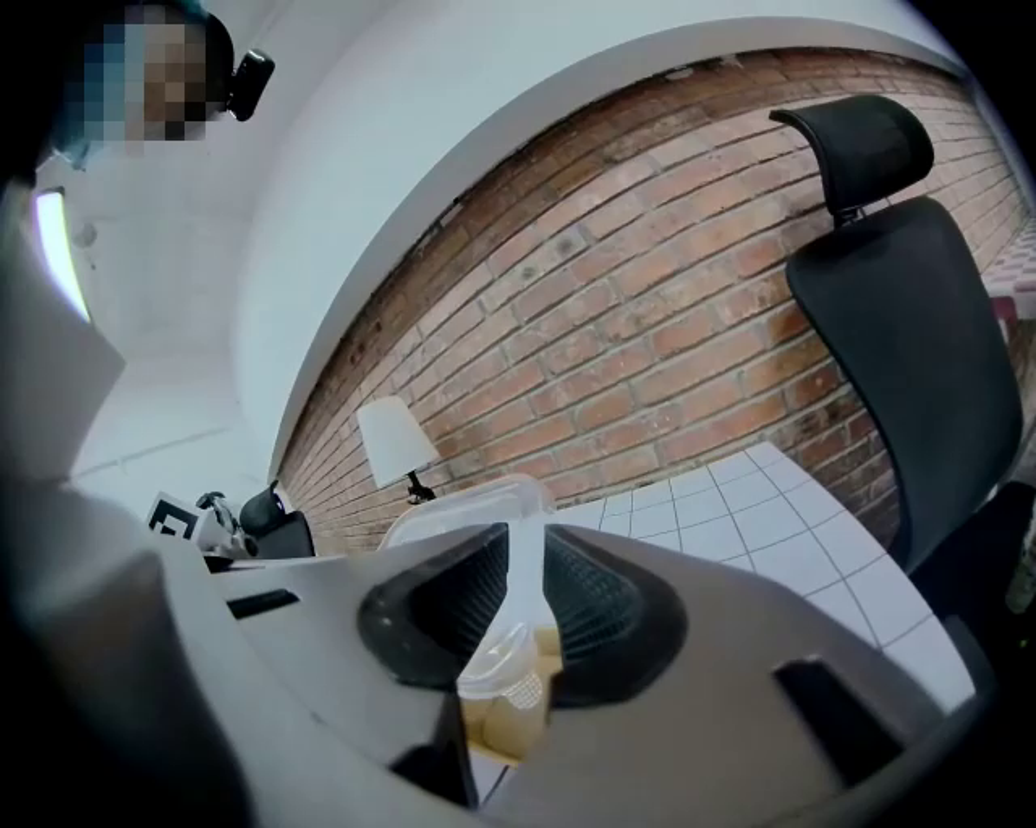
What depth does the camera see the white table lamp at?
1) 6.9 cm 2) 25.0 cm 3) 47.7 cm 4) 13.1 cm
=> 3
